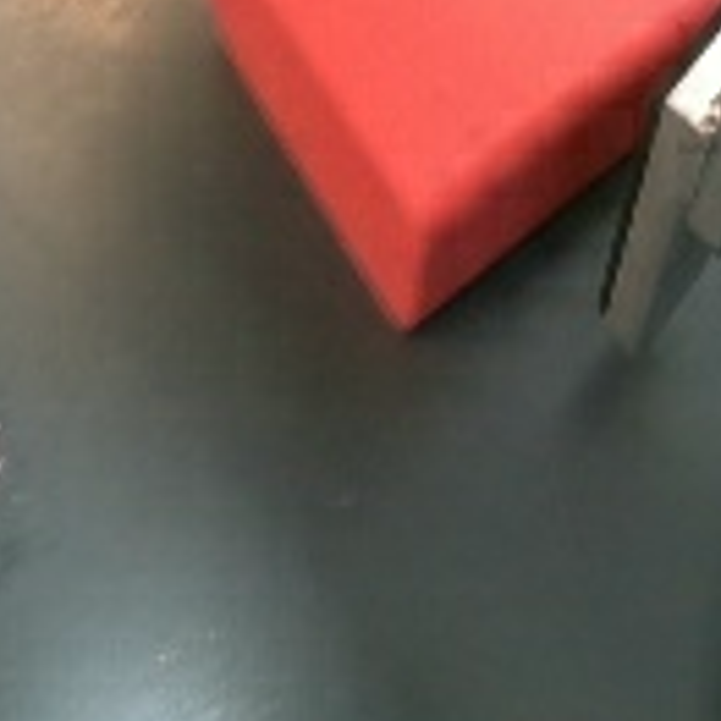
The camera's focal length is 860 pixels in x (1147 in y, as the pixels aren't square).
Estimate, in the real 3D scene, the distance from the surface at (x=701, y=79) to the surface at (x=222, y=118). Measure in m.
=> Roughly 0.080 m
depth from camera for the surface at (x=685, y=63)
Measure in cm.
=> Roughly 11.0 cm
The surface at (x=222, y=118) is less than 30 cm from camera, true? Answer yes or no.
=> Yes
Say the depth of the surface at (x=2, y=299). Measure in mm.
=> Roughly 134 mm
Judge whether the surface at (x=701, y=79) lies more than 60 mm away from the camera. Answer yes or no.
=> Yes
